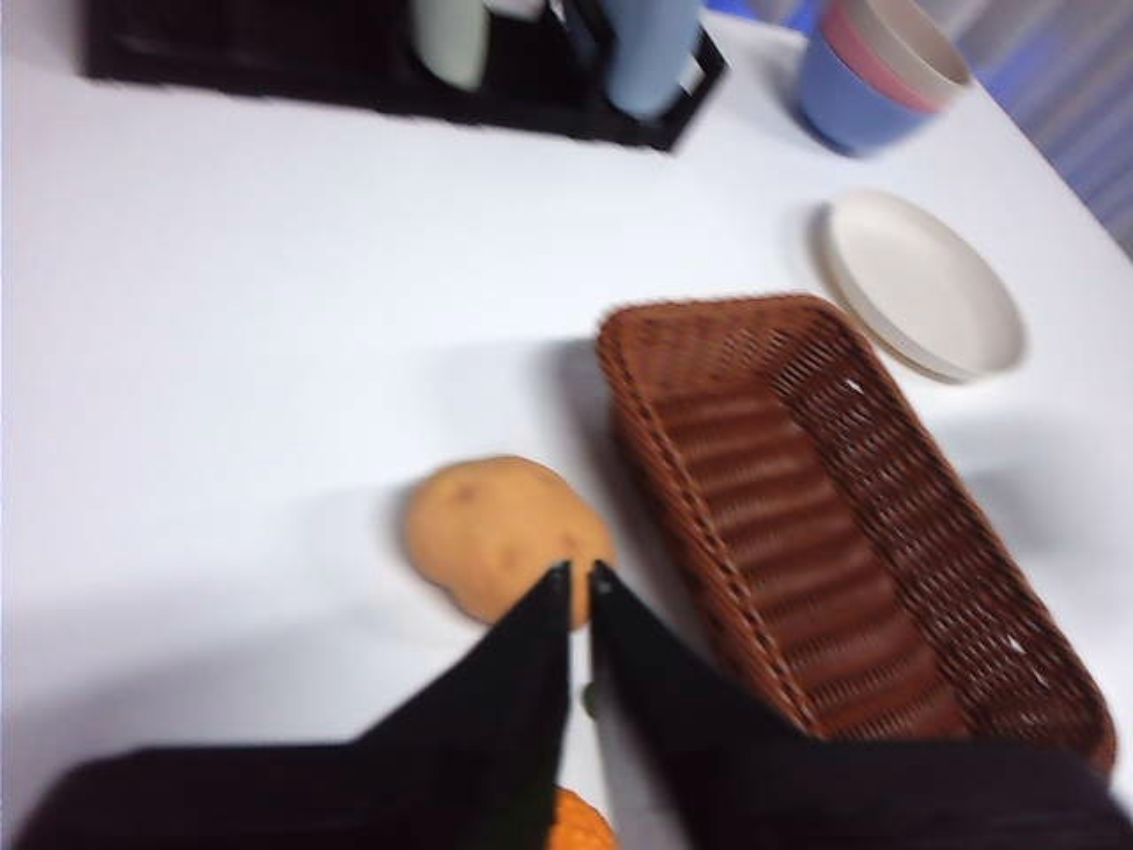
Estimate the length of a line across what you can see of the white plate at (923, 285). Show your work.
Physical span ~ 19.2 cm
Edge pixels: (830, 202), (999, 371)
Apparent span = sqrt((999 - 830)**2 + (371 - 202)**2) = 239 px
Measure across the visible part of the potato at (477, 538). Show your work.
Physical span ~ 8.9 cm
Edge pixels: (400, 536), (612, 544)
Apparent span = sqrt((612 - 400)**2 + (544 - 536)**2) = 212 px
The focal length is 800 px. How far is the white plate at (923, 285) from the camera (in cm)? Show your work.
Distance = focal length * physical span / apparent span = 800 * 19.2 / 239 = 64.3 cm
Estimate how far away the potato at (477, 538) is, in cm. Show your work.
Distance = focal length * physical span / apparent span = 800 * 8.9 / 212 = 33.6 cm
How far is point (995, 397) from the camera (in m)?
0.65
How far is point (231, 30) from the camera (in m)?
0.46
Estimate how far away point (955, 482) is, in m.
0.44
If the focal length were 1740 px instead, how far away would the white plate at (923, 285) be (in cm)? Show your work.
Distance = focal length * physical span / apparent span = 1740 * 19.2 / 239 = 139.8 cm
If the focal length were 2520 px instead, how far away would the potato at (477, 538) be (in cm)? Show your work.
Distance = focal length * physical span / apparent span = 2520 * 8.9 / 212 = 105.8 cm
